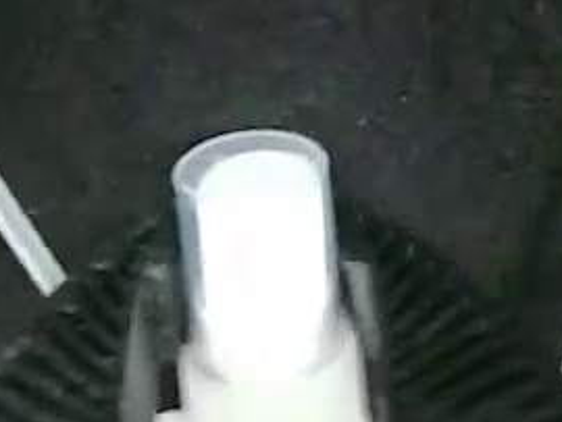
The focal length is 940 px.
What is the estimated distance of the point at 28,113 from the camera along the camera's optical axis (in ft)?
0.38

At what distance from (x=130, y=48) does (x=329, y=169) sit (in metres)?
0.03

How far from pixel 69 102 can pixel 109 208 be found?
1.6cm

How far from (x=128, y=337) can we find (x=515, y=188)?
0.164ft

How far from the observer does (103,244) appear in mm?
126

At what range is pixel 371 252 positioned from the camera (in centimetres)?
11.8

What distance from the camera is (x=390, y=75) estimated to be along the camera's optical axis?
110 mm

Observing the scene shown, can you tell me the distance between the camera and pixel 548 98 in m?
0.11

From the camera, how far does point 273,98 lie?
11.3cm

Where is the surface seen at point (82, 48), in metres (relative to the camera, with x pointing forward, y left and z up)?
(0.111, 0.023, 0.019)

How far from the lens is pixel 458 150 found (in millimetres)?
115

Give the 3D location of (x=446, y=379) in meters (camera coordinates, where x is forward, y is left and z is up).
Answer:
(0.103, -0.018, -0.018)

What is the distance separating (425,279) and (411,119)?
2.0 centimetres

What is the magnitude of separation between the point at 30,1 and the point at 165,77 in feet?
0.06

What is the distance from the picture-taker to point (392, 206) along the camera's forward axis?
0.12 metres

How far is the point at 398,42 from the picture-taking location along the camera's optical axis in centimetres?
10.8

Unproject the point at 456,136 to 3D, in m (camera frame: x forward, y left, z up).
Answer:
(0.114, -0.021, 0.009)
